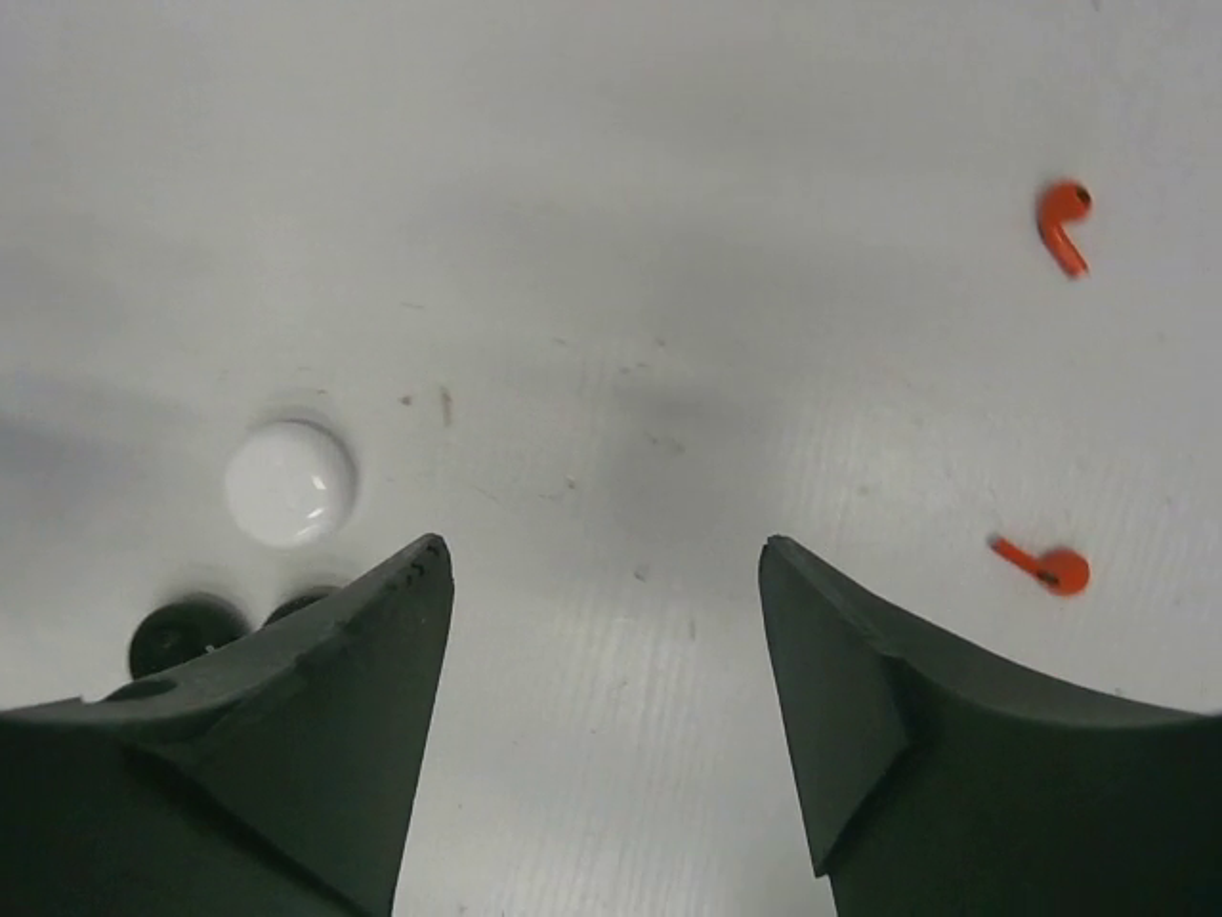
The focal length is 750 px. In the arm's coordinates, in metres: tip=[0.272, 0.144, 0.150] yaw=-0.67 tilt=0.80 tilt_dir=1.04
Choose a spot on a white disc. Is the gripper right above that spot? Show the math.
White disc: at (293, 484)
Going straight down, the gripper lands at: (656, 481)
Error right in the image ≈ -0.135 m
Error up in the image ≈ -0.002 m
Image right, in the arm's axes = (cos(yaw), sin(yaw)) = (cos(-0.67), sin(-0.67)) = (0.784, -0.621)
Image up, in the arm's axes = (-sin(yaw), cos(yaw)) = (0.621, 0.784)
Move = error right · image right + error up · image up = -0.135 · (0.784, -0.621) + (-0.002) · (0.621, 0.784) = (-0.107, 0.082) m
Goal = tip + move = (0.272, 0.144) + (-0.107, 0.082) = (0.165, 0.226) m
Length of the move = √((-0.107)² + 0.082²) = 0.135 m
Lined up (within 0.02 m)? 0.135 ≥ 0.02, so no
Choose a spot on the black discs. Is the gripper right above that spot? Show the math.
Black discs: at (184, 637)
Going straight down, the gripper lands at: (656, 481)
Error right in the image ≈ -0.185 m
Error up in the image ≈ -0.065 m
Image right, in the arm's axes = (cos(yaw), sin(yaw)) = (cos(-0.67), sin(-0.67)) = (0.784, -0.621)
Image up, in the arm's axes = (-sin(yaw), cos(yaw)) = (0.621, 0.784)
Move = error right · image right + error up · image up = -0.185 · (0.784, -0.621) + (-0.065) · (0.621, 0.784) = (-0.185, 0.064) m
Goal = tip + move = (0.272, 0.144) + (-0.185, 0.064) = (0.087, 0.208) m
Length of the move = √((-0.185)² + 0.064²) = 0.196 m
Lined up (within 0.02 m)? 0.196 ≥ 0.02, so no
